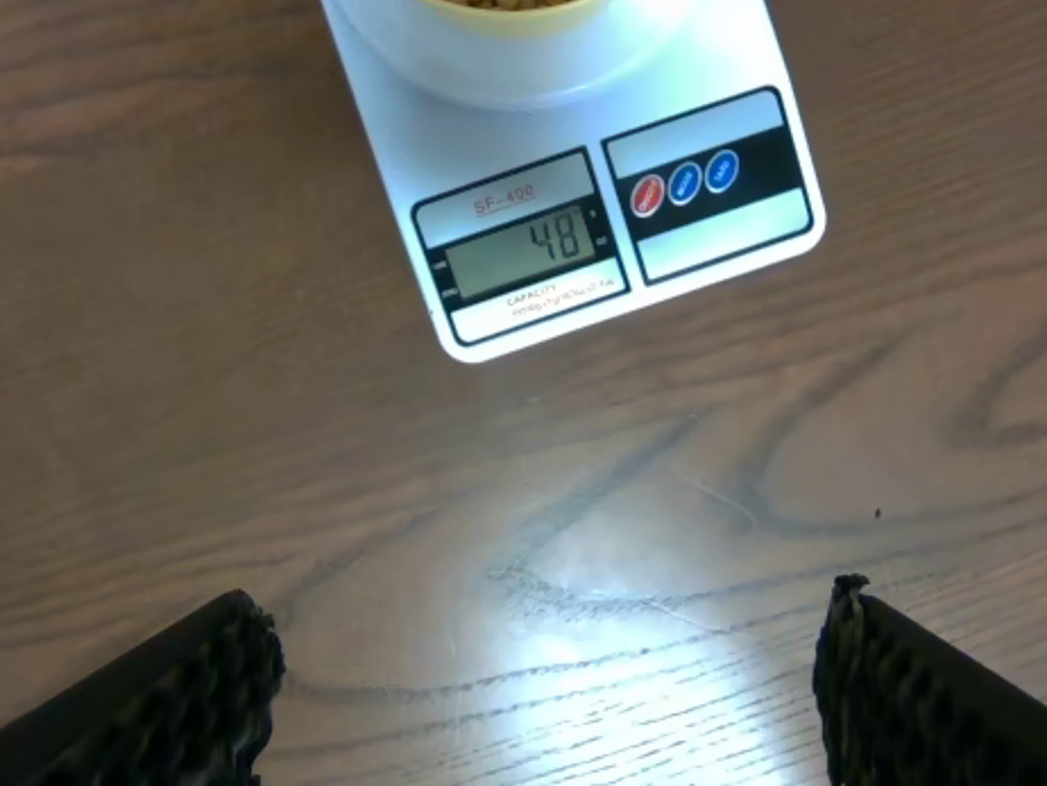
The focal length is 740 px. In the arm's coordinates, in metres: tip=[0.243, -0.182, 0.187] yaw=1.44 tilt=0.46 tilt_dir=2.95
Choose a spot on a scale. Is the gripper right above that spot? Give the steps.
Scale: pixel (590, 229)
Spot straight below the gripper: (532, 465)
Gap right in the picture ≈ 0.020 m
Gap up in the picture ≈ 0.089 m
Picture right, in the arm's axes = (cos(yaw), sin(yaw)) = (cos(1.44), sin(1.44)) = (0.130, 0.991)
Picture up, in the arm's axes = (-sin(yaw), cos(yaw)) = (-0.991, 0.130)
Move = gap right × picture right + gap up × picture up = 0.020 × (0.130, 0.991) + 0.089 × (-0.991, 0.130) = (-0.086, 0.031) m
Goal = tip + move = (0.243, -0.182) + (-0.086, 0.031) = (0.157, -0.151) m
Distance to move = √((-0.086)² + 0.031²) = 0.091 m
Lined up (within 0.02 m)? 0.091 ≥ 0.02, so no
